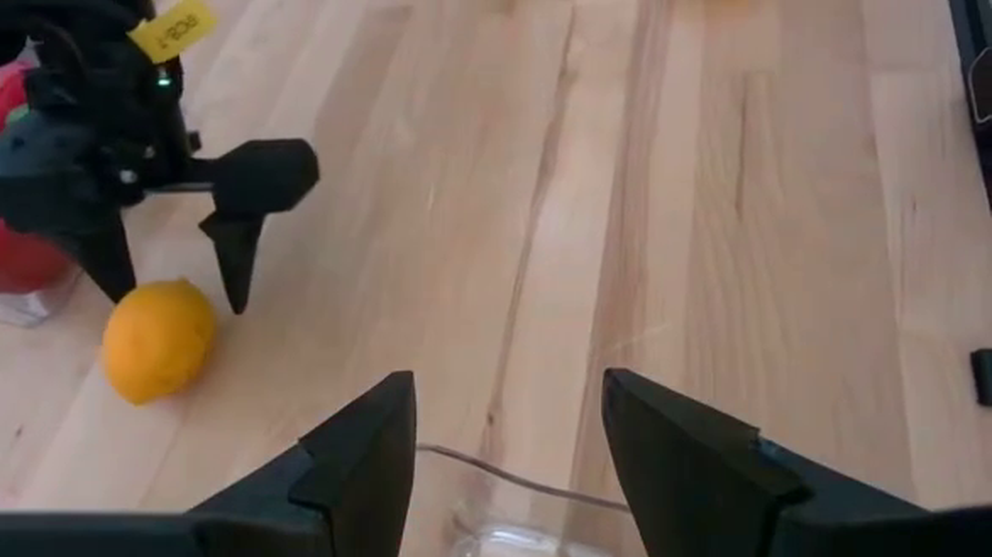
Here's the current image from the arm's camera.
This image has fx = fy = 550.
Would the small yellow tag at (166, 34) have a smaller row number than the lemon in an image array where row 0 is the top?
Yes.
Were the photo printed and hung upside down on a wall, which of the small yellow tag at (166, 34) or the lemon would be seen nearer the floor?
The small yellow tag.
